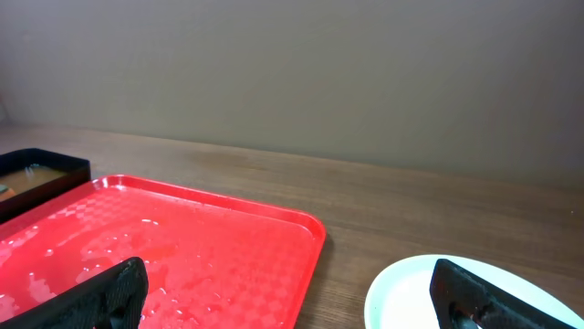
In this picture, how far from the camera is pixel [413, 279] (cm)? approx. 32.1 cm
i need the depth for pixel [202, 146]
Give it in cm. approx. 68.4 cm
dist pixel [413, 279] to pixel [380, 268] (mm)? approx. 40 mm
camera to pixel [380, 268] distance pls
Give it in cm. approx. 35.0 cm
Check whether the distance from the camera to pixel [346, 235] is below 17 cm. no
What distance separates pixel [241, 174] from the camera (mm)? approx. 563 mm
